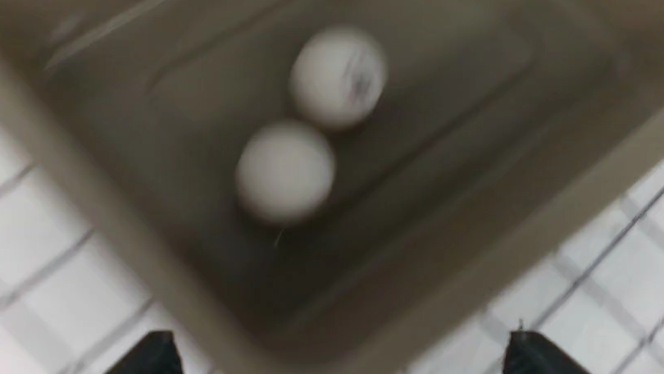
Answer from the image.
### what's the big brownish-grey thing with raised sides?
a tray or open box

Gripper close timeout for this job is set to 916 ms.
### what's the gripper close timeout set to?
The gripper close timeout is 916 ms.

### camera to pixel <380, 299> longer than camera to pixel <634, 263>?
no

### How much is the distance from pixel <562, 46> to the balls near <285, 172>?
Straight-line distance, pixel <562, 46> to the balls near <285, 172>: 6.9 inches.

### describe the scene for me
A brownish-grey tray or open box sits on a white surface with a grid of dark lines. Two white balls are next to each other inside it, and dark gripper tips show at the bottom edge. The picture is quite blurry.

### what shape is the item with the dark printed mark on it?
round, like a sphere

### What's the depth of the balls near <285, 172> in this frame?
The depth of the balls near <285, 172> is 12.1 inches.

